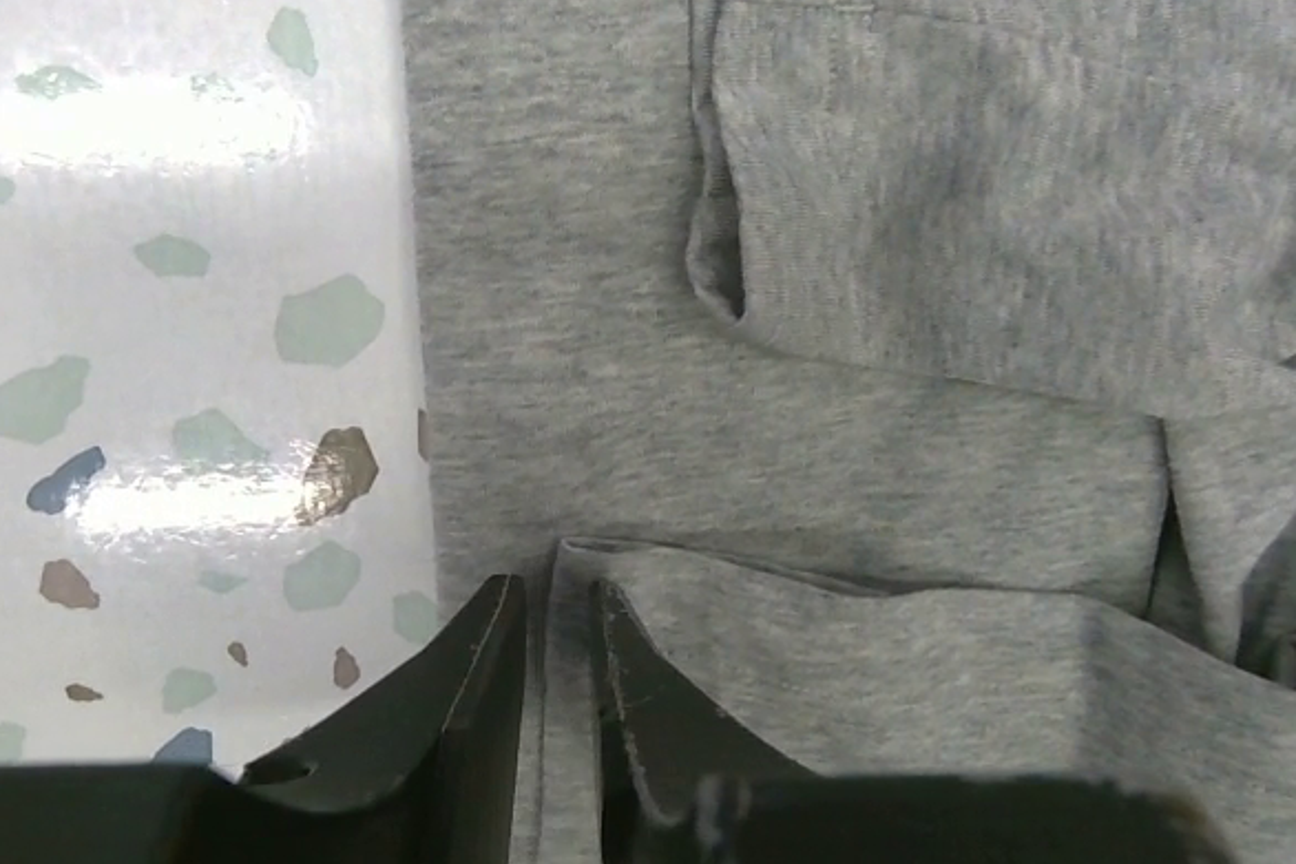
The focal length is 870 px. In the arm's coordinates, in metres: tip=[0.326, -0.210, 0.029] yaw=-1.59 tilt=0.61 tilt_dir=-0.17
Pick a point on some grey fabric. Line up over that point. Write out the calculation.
Grey fabric: pixel (1002, 138)
Where the gripper would land: (552, 586)
Gap right in the image ~ 0.072 m
Gap up in the image ~ 0.076 m
Image right, in the arm's axes = (cos(yaw), sin(yaw)) = (cos(-1.59), sin(-1.59)) = (-0.019, -1.000)
Image up, in the arm's axes = (-sin(yaw), cos(yaw)) = (1.000, -0.019)
Move = gap right * image right + gap up * image up = 0.072 * (-0.019, -1.000) + 0.076 * (1.000, -0.019) = (0.075, -0.073) m
New position = tip + move = (0.326, -0.210) + (0.075, -0.073) = (0.401, -0.283) m
Length of the move = sqrt(0.075**2 + (-0.073)**2) = 0.105 m
Lined up already (within 0.02 m)? 0.105 >= 0.02, so no
